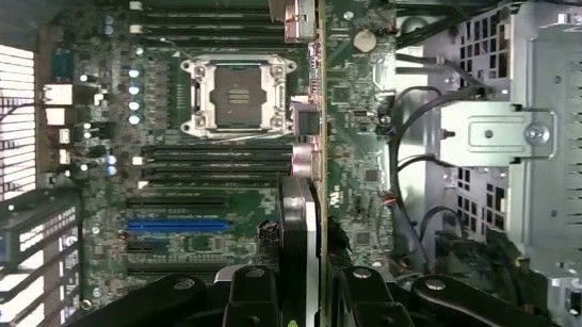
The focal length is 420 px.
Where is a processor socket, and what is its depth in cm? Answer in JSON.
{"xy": [238, 90], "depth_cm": 37.8}
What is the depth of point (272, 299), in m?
0.092
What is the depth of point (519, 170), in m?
0.312
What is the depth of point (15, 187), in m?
0.313
